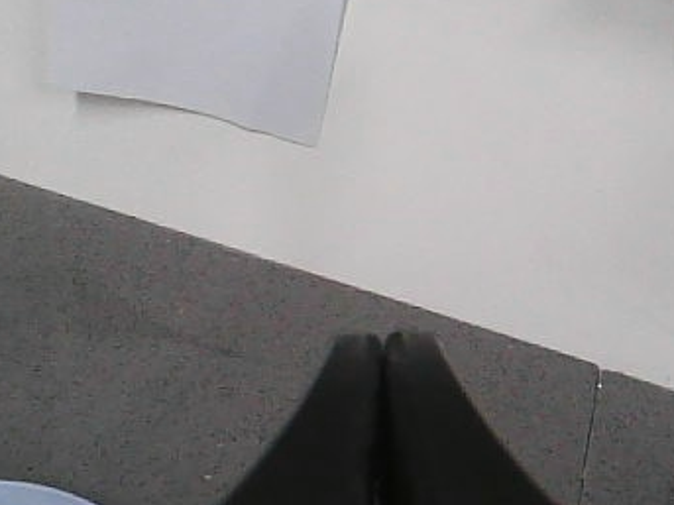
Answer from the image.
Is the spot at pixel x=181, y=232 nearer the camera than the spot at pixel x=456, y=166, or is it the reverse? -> The spot at pixel x=456, y=166.
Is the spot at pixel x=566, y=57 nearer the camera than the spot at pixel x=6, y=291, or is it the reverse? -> The spot at pixel x=566, y=57.
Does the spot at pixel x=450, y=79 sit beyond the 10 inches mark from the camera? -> Yep.
